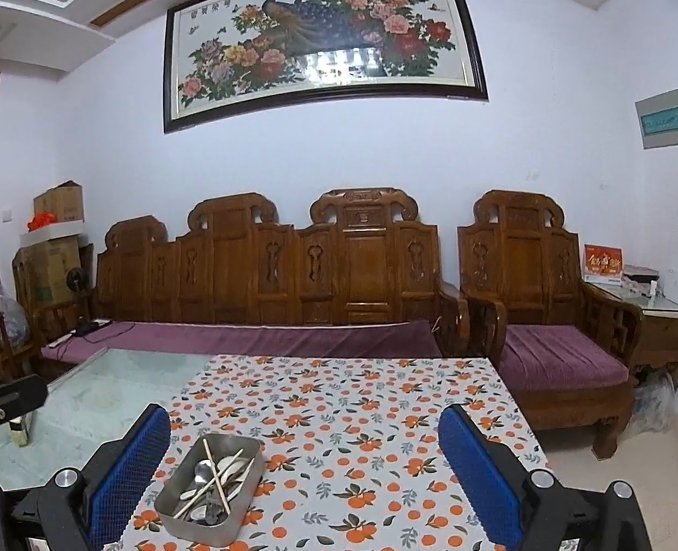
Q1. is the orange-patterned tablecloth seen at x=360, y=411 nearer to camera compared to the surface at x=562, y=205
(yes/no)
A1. Yes

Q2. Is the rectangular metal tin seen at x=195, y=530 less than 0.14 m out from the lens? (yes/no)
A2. No

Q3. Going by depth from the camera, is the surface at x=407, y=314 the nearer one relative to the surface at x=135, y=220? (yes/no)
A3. Yes

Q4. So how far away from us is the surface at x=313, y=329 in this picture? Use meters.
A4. 1.50 m

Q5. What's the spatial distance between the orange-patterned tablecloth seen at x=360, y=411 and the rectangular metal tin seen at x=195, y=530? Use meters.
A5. 0.44 m

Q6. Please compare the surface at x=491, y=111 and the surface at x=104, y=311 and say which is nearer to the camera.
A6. The surface at x=491, y=111

